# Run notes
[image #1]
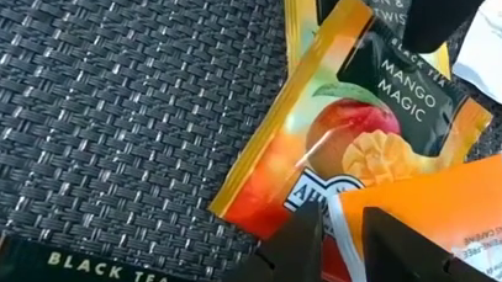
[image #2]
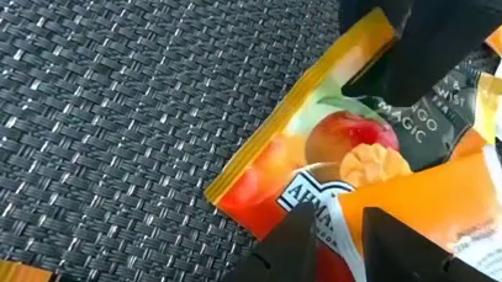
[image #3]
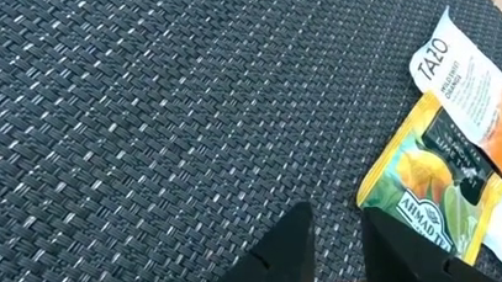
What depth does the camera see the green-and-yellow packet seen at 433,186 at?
0.159 m
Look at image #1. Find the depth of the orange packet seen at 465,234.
0.105 m
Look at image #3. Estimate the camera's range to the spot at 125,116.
0.119 m
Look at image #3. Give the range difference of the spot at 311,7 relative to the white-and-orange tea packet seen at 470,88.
-0.027 m
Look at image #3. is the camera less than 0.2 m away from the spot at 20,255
yes
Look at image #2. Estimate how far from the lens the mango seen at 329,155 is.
0.111 m
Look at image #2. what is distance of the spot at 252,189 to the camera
0.107 m
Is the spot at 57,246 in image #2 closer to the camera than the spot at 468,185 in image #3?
yes
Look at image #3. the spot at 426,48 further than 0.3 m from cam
no
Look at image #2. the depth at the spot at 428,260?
0.069 m
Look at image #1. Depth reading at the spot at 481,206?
0.108 m
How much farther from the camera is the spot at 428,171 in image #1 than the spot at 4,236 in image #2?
0.026 m
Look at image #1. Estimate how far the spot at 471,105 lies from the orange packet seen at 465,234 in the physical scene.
0.047 m
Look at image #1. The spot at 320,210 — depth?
0.103 m
